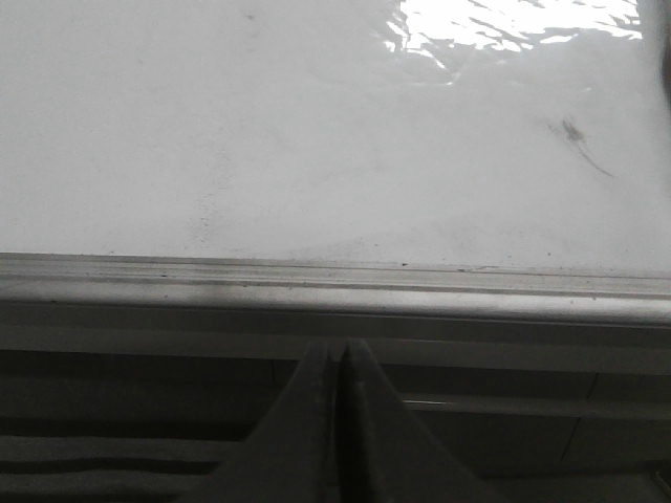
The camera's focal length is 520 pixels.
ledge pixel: 336,288
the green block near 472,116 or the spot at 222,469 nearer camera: green block not found
